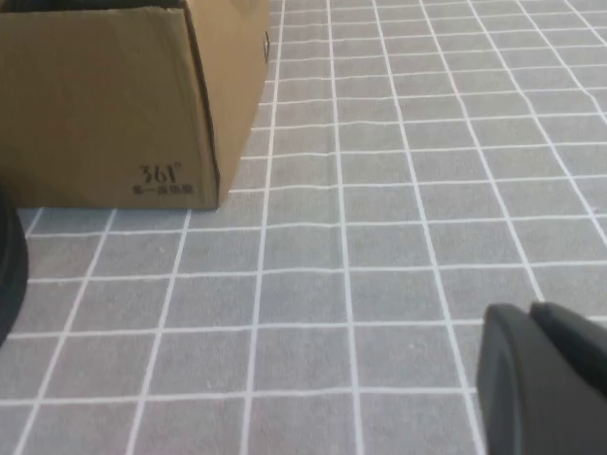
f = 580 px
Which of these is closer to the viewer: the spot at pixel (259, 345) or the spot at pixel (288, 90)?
the spot at pixel (259, 345)
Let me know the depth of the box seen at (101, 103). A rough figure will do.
around 32 centimeters
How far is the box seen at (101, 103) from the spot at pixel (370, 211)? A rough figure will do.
around 17 centimeters
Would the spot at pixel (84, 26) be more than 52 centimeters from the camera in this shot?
no
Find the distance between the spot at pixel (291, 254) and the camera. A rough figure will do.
around 33 centimeters
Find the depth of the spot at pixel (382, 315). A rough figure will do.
around 29 centimeters
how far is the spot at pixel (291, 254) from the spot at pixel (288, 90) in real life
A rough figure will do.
around 20 centimeters
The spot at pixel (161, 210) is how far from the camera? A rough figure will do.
around 37 centimeters
